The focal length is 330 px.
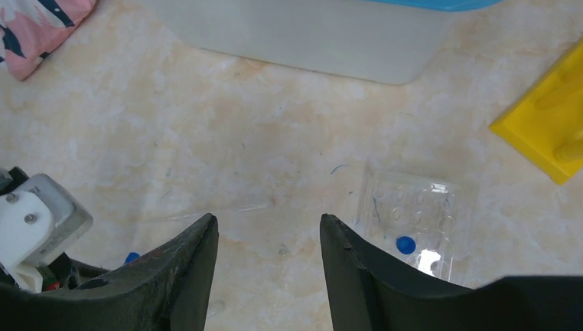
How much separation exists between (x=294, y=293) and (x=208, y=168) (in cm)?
15.8

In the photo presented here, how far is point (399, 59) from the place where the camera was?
0.280m

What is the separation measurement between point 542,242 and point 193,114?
36.6 centimetres

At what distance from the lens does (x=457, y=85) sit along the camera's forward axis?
0.333 m

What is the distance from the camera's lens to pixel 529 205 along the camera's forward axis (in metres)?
0.306

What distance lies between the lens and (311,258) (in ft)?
1.079

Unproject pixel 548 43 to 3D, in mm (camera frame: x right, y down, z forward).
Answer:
(246, -117, 326)

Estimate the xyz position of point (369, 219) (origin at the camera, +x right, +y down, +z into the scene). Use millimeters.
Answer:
(76, 53, 326)

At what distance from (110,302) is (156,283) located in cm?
2.2

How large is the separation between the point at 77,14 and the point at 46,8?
0.032 metres

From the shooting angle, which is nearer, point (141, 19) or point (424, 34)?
point (424, 34)

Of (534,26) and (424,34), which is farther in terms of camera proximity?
(534,26)

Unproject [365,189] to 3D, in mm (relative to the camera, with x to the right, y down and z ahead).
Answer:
(73, 24, 331)

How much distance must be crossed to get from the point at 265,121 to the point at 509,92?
24.2 centimetres

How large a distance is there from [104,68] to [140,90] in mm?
61

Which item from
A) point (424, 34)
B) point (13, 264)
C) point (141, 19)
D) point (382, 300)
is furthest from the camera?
point (141, 19)

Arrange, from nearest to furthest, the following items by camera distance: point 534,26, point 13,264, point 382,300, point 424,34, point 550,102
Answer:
point 382,300 < point 13,264 < point 424,34 < point 550,102 < point 534,26

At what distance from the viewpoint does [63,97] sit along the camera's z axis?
0.405 meters

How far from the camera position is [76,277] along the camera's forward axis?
0.222 meters

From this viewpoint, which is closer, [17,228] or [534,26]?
[17,228]

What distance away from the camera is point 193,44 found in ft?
1.230

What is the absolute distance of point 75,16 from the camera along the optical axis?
15.78 inches

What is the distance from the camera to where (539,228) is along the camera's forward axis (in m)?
0.302
